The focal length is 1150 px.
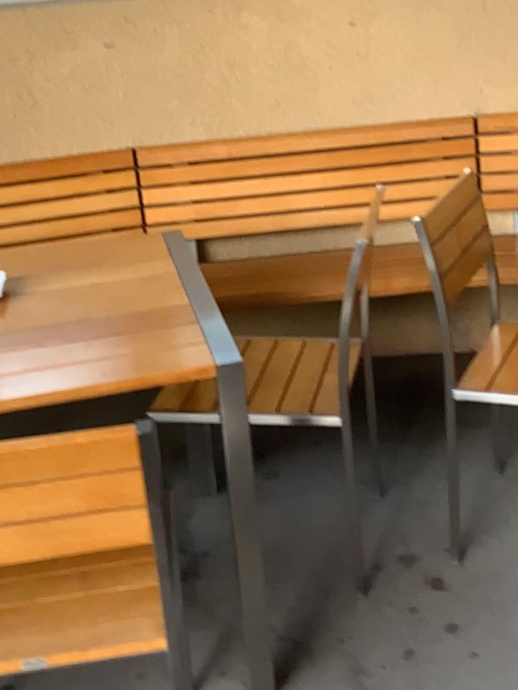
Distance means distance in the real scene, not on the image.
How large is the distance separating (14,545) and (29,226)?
1872 mm

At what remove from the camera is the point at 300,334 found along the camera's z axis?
3.62 meters

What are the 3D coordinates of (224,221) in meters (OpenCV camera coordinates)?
(-0.11, -0.39, 3.59)

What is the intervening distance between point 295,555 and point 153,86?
1549 mm

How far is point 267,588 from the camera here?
2689 millimetres

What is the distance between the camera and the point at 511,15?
3.46 metres

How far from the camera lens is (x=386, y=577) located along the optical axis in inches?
106

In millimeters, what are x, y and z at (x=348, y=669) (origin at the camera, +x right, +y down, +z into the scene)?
(185, 659, 2425)

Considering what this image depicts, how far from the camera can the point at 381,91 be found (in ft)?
11.7

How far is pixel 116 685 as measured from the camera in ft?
7.92

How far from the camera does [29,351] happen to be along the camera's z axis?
221 cm

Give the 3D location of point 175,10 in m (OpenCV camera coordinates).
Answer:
(-0.26, -1.03, 3.47)

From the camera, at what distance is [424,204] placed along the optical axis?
359 centimetres

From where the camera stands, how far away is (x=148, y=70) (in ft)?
11.5
